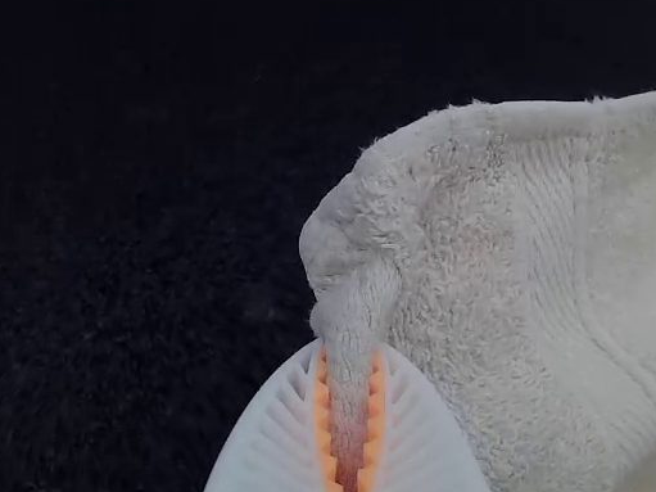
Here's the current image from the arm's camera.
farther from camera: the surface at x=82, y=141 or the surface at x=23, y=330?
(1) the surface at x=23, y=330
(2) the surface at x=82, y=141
(2) the surface at x=82, y=141
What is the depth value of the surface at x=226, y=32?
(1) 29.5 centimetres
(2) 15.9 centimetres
(1) 29.5 centimetres
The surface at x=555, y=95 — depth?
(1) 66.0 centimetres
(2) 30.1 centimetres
(2) 30.1 centimetres
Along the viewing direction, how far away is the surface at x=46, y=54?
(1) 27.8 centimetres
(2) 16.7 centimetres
(1) 27.8 centimetres
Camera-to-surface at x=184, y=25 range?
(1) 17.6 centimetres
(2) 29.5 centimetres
(2) 29.5 centimetres
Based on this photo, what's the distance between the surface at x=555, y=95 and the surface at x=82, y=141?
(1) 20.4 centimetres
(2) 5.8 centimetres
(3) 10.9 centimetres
(1) 20.4 centimetres
